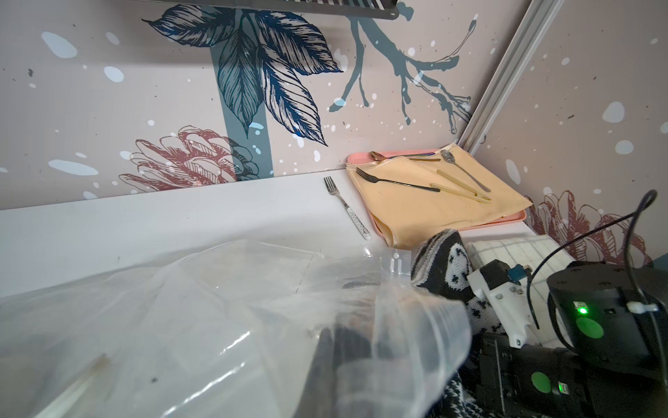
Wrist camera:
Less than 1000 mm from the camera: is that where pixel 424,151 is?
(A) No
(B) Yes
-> B
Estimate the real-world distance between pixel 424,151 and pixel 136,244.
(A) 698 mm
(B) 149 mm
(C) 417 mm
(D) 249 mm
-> A
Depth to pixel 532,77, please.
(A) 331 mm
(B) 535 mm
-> B
